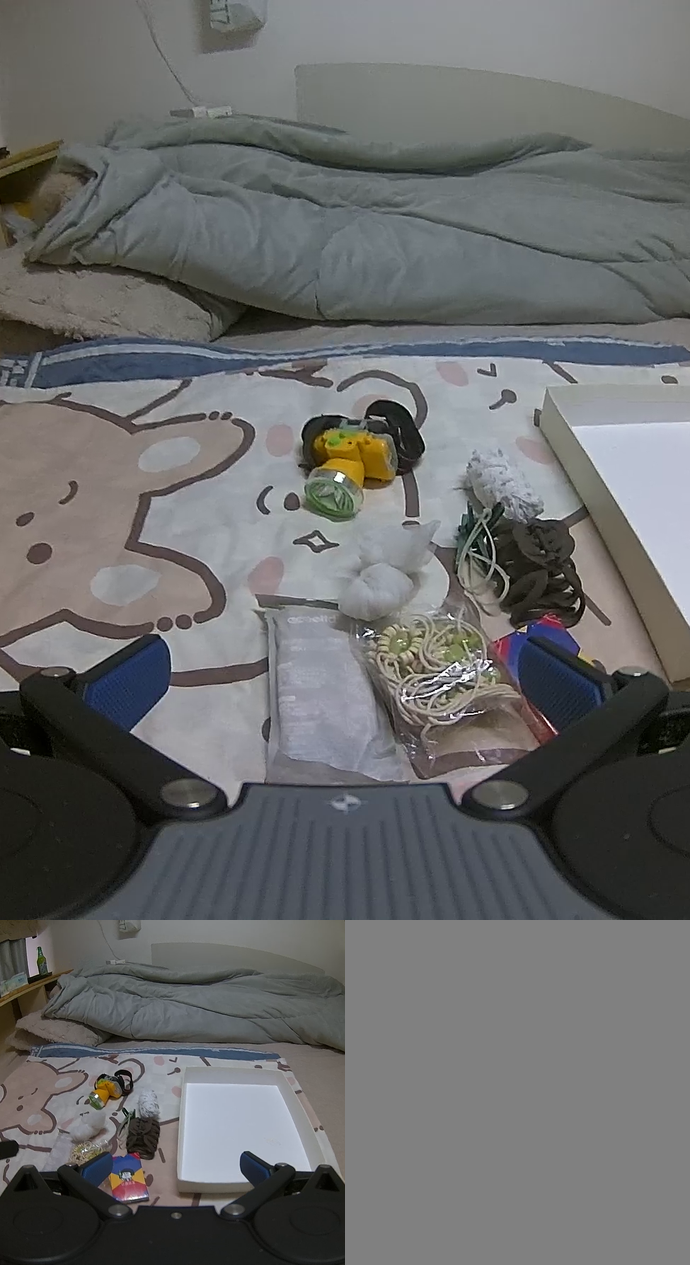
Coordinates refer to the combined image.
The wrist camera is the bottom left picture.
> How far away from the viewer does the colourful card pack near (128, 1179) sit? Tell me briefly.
31.4 centimeters from the camera.
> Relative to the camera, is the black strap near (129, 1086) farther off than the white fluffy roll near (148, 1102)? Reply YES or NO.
YES.
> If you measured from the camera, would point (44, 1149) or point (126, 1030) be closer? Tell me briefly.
point (44, 1149)
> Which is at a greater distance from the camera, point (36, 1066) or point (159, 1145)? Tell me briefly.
The farther one is point (36, 1066).
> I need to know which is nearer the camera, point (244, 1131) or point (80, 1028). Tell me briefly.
Point (244, 1131), I think.
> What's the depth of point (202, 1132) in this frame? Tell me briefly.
Somewhere near 41.0 centimeters.
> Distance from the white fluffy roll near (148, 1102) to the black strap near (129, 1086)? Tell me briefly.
14.4 centimeters or so.
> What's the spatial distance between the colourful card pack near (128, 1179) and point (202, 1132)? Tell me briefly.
About 18.1 centimeters, straight-line.
